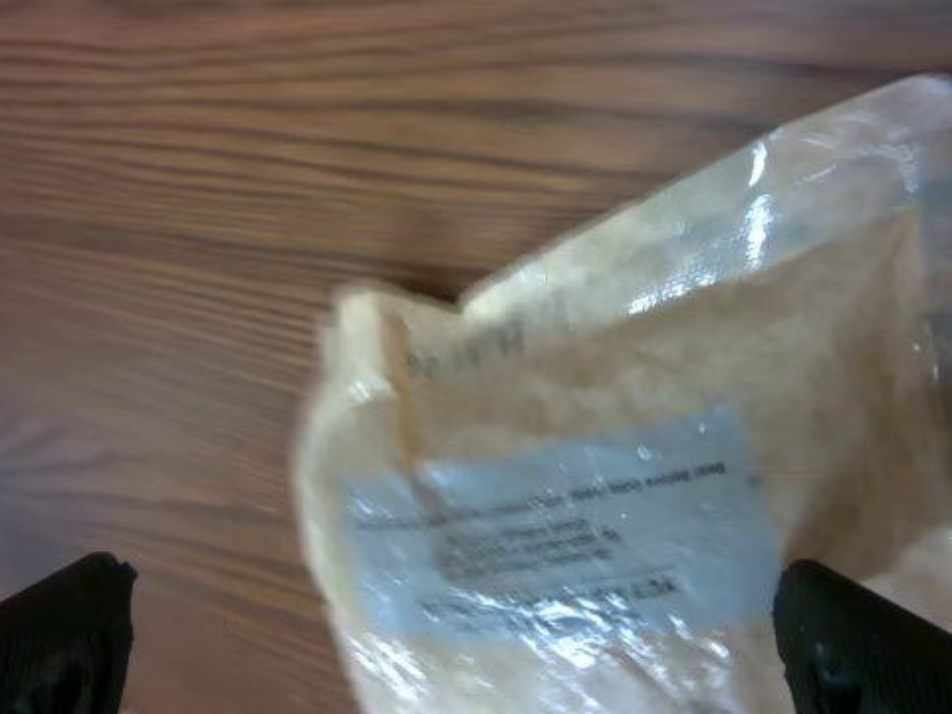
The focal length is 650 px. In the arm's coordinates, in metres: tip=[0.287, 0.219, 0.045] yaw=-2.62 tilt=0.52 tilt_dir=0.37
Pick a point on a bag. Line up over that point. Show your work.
Bag: pixel (697, 407)
Where the gripper would land: (571, 466)
Gap right in the picture ≈ 0.021 m
Gap up in the picture ≈ 0.015 m
Picture right, in the arm's axes = (cos(yaw), sin(yaw)) = (cos(-2.62), sin(-2.62)) = (-0.867, -0.498)
Picture up, in the arm's axes = (-sin(yaw), cos(yaw)) = (0.498, -0.867)
Move = gap right × picture right + gap up × picture up = 0.021 × (-0.867, -0.498) + 0.015 × (0.498, -0.867) = (-0.011, -0.023) m
Goal = tip + move = (0.287, 0.219) + (-0.011, -0.023) = (0.276, 0.196) m
Distance to move = √((-0.011)² + (-0.023)²) = 0.025 m
Lined up before the move (within 0.02 m)? 0.025 ≥ 0.02, so no
